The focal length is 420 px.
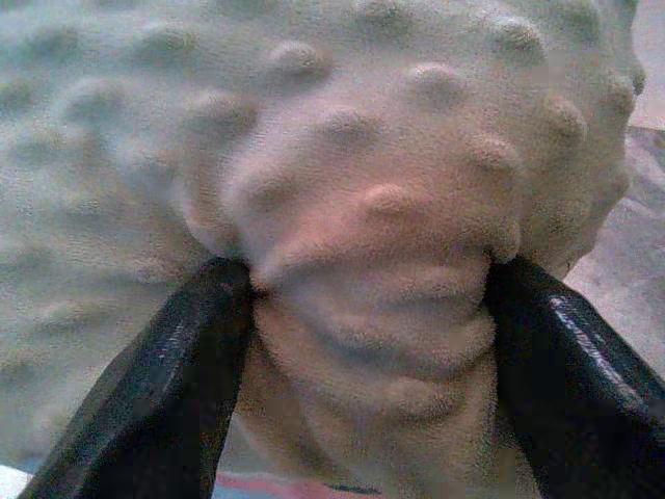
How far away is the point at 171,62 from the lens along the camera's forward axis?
8.6cm

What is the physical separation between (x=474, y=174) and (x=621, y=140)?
0.047 meters

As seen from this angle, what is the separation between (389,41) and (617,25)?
56 mm

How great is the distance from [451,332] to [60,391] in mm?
86

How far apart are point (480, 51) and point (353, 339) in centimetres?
6.1

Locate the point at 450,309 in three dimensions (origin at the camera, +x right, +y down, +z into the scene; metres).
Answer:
(0.021, 0.012, 0.079)

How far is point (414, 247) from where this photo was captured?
7.6 cm

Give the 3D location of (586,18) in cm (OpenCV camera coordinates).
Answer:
(5.2, -4.7, 8.9)

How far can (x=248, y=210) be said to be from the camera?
85 mm

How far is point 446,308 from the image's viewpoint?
3.11 inches

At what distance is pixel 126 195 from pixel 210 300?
35 millimetres

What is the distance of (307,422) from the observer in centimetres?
8.9

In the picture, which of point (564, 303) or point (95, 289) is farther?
point (95, 289)

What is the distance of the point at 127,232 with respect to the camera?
9.4 centimetres

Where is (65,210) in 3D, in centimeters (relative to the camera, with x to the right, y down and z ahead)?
(-5.9, -0.7, 9.3)

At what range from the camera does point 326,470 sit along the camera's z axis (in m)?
0.092

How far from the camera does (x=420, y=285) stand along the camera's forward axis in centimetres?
7.7

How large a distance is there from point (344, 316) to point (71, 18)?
0.279 ft

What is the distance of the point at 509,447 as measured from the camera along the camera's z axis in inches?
3.31

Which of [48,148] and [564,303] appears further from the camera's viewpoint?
[48,148]
